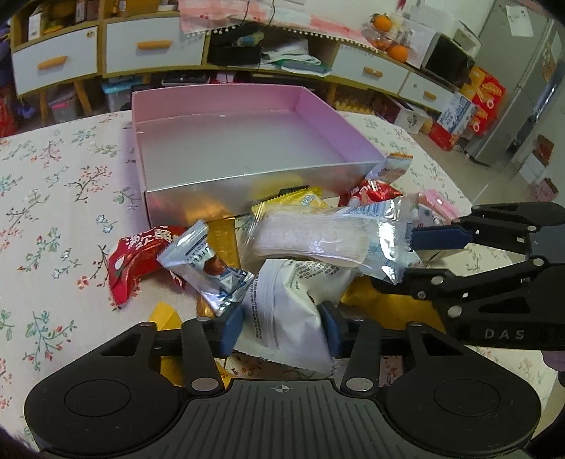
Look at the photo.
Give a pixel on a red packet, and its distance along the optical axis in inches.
[141, 254], 5.9 inches
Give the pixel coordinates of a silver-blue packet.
[208, 261]
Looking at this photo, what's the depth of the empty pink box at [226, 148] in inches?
11.1 inches or so.
